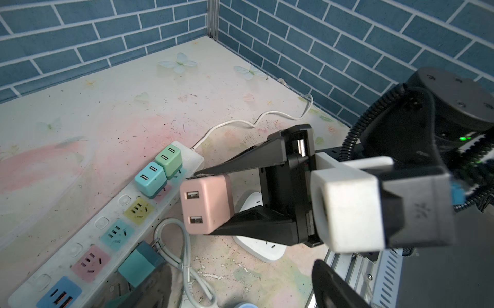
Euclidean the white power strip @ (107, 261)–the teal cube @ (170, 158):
0.16 m.
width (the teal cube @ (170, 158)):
0.04 m.
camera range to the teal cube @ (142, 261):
0.26 m.
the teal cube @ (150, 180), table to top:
0.08 m.
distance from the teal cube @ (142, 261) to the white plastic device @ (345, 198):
0.29 m.
